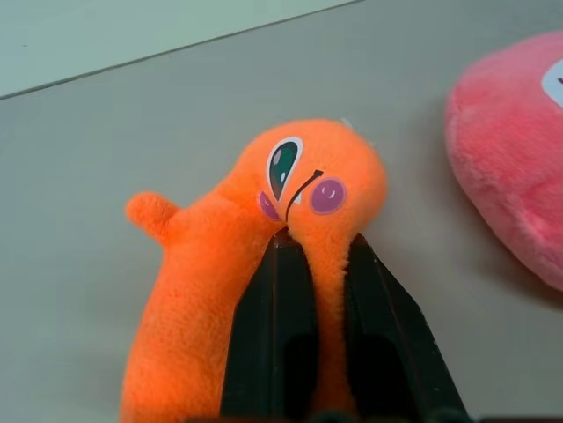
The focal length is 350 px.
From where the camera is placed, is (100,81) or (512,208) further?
(100,81)

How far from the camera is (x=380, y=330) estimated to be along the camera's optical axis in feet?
0.202

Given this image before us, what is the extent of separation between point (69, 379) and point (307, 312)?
0.089 meters

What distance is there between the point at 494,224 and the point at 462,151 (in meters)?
0.024

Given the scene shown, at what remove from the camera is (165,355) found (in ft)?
0.262

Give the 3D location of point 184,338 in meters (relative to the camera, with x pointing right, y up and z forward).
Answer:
(-0.023, -0.029, 0.081)

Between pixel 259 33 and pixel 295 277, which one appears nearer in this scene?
pixel 295 277

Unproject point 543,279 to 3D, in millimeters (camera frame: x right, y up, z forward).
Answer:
(80, -20, 105)

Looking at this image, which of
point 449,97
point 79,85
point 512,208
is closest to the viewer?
point 512,208

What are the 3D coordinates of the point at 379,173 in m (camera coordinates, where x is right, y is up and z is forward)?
(0.026, 0.011, 0.091)

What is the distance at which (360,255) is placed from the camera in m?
0.080

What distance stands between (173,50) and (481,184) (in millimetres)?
143

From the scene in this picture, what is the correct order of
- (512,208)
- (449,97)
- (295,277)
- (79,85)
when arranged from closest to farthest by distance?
(295,277) < (512,208) < (449,97) < (79,85)

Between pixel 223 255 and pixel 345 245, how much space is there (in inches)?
1.30

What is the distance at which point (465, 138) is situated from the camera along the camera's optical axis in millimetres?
108

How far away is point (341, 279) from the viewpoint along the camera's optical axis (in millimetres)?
74

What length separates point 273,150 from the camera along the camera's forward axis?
0.321 feet

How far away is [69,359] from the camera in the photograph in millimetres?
109

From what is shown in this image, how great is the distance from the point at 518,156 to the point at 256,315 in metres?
0.084

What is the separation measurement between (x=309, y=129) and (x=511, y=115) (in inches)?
2.33

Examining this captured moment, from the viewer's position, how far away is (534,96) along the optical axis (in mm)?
97

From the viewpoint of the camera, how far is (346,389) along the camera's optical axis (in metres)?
0.068

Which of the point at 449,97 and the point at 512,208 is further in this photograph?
the point at 449,97
